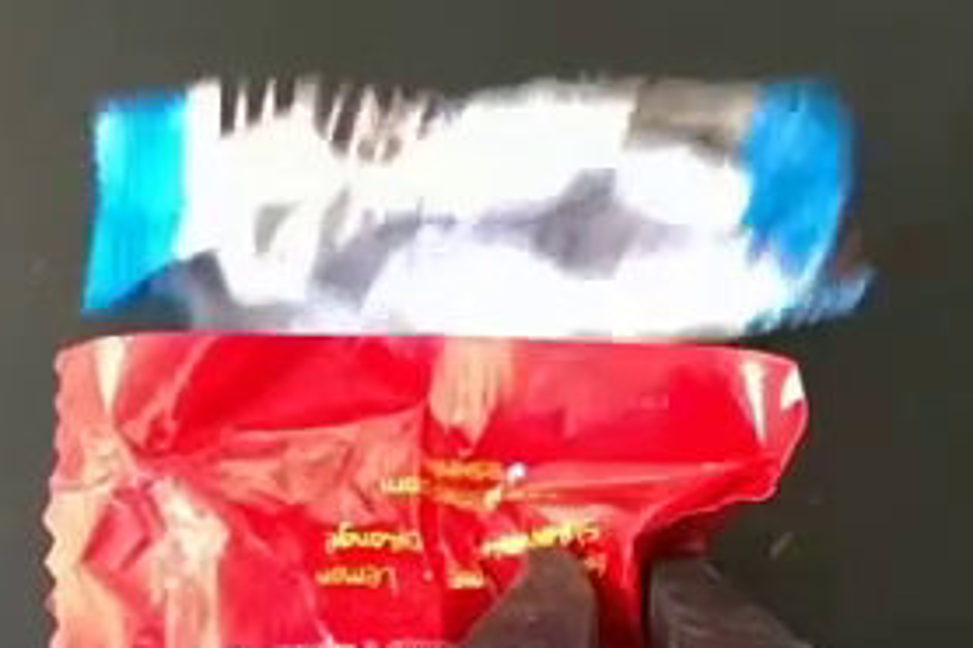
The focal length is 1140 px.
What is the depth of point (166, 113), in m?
0.13
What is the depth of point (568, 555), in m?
0.10
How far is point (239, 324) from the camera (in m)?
0.12
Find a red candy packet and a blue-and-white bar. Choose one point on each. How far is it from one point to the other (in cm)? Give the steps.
Red candy packet: at (379, 565), depth ≈ 10.6 cm
Blue-and-white bar: at (470, 204), depth ≈ 12.4 cm
Difference in the image plane ≈ 3.8 cm
Depth difference = 12.4 - 10.6 = 1.8 cm
Distance = sqrt(difference in the image plane^2 + depth difference^2) = sqrt(3.8^2 + 1.8^2) = 4.2 cm
